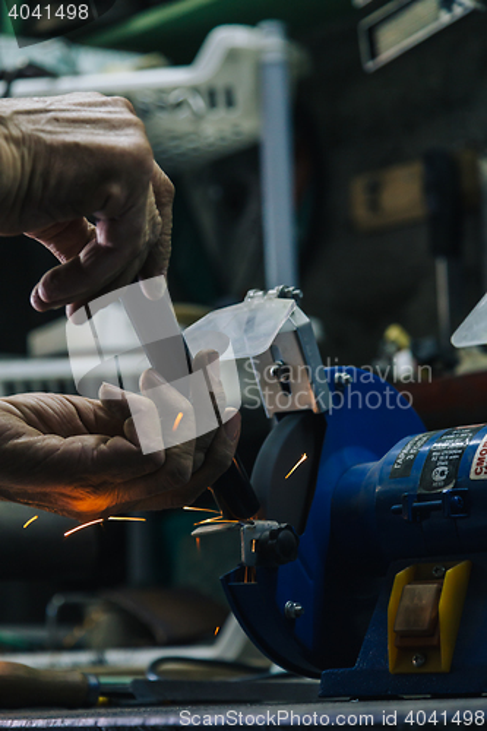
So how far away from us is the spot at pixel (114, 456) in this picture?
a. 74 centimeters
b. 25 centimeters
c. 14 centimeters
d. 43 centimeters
a. 74 centimeters
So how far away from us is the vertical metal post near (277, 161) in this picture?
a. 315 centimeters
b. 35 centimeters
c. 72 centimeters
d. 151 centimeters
d. 151 centimeters
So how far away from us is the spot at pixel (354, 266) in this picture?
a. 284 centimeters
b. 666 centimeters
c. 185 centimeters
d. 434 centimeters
c. 185 centimeters
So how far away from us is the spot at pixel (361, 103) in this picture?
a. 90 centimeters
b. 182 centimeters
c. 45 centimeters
b. 182 centimeters
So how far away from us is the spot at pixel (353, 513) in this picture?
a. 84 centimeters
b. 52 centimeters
a. 84 centimeters
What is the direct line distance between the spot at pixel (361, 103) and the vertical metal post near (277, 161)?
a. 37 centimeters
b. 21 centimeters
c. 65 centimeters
a. 37 centimeters
